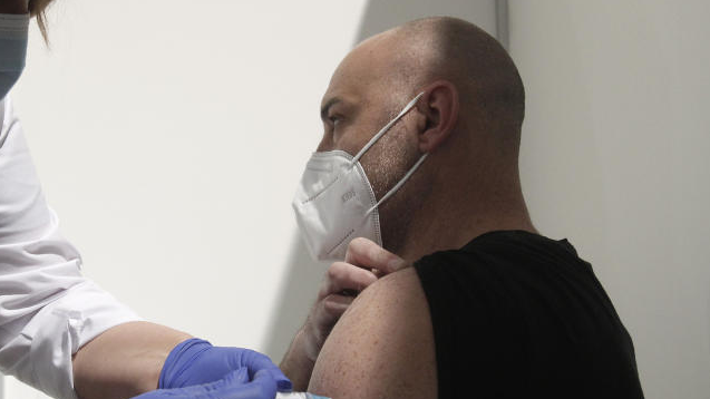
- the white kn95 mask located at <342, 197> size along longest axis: 0.6 ft.
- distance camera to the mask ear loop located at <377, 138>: 4.4 ft.
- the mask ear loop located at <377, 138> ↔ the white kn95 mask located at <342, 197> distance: 0.2 ft.
